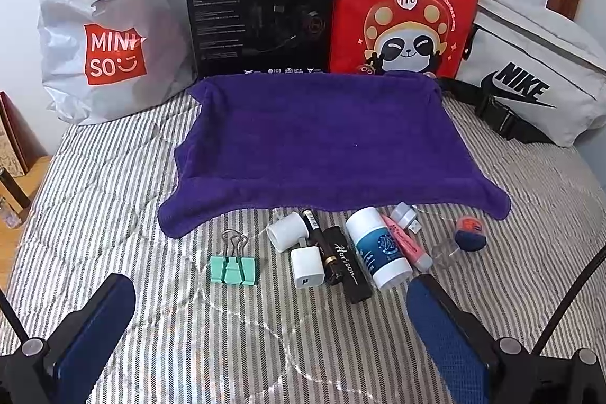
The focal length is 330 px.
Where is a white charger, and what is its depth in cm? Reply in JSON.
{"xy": [308, 266], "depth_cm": 27.4}
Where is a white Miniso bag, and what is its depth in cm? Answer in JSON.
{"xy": [103, 28], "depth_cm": 33.7}
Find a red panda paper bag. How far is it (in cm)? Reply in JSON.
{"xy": [405, 7], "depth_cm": 39.5}
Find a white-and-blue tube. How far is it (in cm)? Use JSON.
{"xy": [378, 248], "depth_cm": 27.4}
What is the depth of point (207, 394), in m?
0.222
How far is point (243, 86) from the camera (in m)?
0.450
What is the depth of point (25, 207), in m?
0.558
